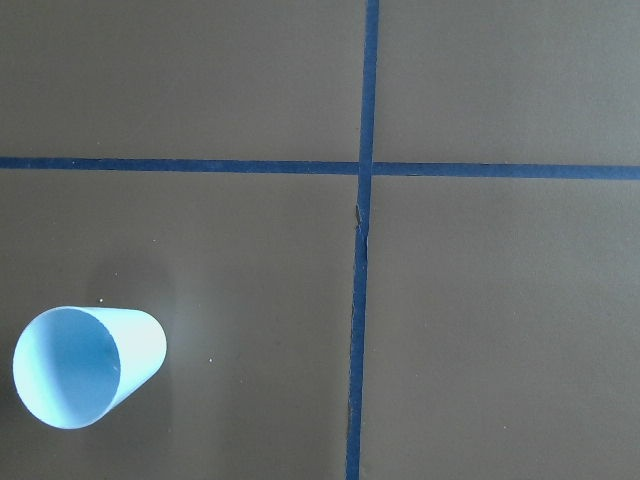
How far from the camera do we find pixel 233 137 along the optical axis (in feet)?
1.22

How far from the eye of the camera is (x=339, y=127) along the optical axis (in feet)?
1.19

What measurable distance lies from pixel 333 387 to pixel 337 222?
0.13 metres

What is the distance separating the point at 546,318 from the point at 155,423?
313mm

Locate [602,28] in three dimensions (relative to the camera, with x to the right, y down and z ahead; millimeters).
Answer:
(209, -156, 342)

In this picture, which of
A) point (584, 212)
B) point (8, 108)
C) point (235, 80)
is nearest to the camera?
point (584, 212)

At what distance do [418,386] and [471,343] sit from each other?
0.05m

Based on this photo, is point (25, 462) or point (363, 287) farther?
point (25, 462)

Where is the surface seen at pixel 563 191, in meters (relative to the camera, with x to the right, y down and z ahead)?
(0.178, -0.035, 0.340)

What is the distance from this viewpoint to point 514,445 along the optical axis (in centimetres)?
33.7

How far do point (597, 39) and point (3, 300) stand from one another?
1.702ft

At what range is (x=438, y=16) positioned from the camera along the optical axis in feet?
1.17

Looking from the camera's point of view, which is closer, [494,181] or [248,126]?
[494,181]

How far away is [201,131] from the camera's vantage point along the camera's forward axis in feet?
1.23

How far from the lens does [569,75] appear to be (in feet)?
1.13

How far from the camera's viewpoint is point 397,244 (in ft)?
1.16

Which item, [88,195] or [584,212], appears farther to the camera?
[88,195]

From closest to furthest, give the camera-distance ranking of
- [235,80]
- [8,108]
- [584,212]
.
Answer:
[584,212] < [235,80] < [8,108]

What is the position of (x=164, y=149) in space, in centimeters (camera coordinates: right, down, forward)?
(-12.9, -7.3, 38.0)

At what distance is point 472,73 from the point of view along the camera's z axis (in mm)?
352

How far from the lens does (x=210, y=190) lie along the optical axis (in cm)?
37.3

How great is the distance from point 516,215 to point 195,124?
0.857 feet

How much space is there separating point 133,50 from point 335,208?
216mm
